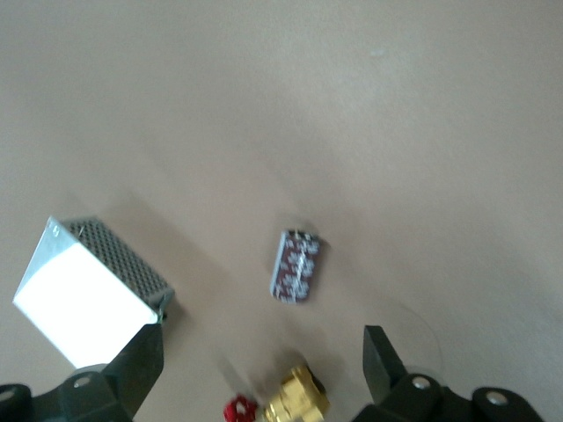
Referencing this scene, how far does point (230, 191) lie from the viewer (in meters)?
0.272

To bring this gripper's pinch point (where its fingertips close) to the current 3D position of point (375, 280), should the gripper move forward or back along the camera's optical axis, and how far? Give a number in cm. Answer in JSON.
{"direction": "forward", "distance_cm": 8.1}

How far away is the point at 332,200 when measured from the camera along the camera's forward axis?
248mm

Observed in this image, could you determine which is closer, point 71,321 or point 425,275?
point 425,275

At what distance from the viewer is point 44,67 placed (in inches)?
12.30

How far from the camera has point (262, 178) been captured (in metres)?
0.262

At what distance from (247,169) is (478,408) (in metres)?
0.210

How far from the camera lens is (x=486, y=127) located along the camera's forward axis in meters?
0.214

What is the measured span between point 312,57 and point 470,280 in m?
0.187

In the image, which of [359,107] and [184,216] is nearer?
[359,107]

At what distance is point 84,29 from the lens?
29.5 cm

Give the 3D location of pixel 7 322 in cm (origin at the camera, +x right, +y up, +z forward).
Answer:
(-30.0, -11.7, 36.7)

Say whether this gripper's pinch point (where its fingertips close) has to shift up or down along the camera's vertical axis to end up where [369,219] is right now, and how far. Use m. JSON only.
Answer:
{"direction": "up", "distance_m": 0.059}

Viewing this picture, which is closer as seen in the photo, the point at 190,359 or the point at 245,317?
the point at 245,317

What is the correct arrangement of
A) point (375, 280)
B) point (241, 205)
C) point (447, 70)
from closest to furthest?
point (447, 70) → point (375, 280) → point (241, 205)

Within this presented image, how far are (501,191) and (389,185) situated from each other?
69 mm

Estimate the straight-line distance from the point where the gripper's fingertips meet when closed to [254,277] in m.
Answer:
0.111

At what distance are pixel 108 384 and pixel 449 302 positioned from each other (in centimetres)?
20.9

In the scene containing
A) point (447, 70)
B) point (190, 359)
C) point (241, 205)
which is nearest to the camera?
point (447, 70)

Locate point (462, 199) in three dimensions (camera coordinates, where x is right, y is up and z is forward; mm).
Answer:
(117, 10, 222)

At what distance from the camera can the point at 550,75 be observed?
20.1 cm

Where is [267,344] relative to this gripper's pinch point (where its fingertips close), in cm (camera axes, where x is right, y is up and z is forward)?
(-0.3, -4.3, 11.2)

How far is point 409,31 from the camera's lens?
8.67 inches

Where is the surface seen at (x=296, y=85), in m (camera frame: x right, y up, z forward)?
(0.008, 0.094, 0.246)

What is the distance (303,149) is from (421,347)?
165 millimetres

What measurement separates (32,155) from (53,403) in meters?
0.311

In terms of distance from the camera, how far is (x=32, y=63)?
0.316 metres
